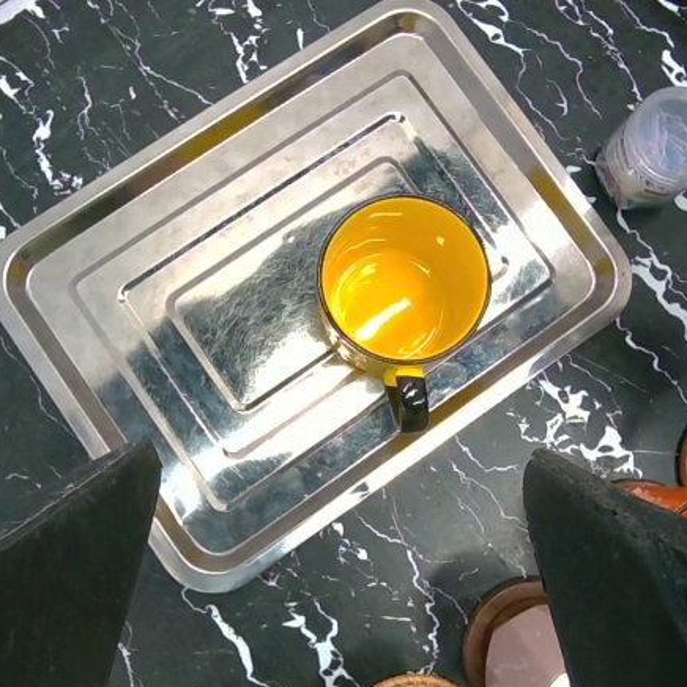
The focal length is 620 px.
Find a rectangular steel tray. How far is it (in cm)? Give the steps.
Location: (155, 298)
Endpoints: (81, 440), (536, 133)
Size in pixels = √((536 − 81)² + (440 − 133)²) = 549 px
Real size ≈ 34.9 cm
Depth = focal length × real size ÷ size in pixels = 620 × 34.9 ÷ 549 = 39.4 cm
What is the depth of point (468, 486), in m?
0.390
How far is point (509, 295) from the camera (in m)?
0.401
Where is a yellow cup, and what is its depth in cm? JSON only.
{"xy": [404, 268], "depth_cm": 39.0}
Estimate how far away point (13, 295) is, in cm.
38.0
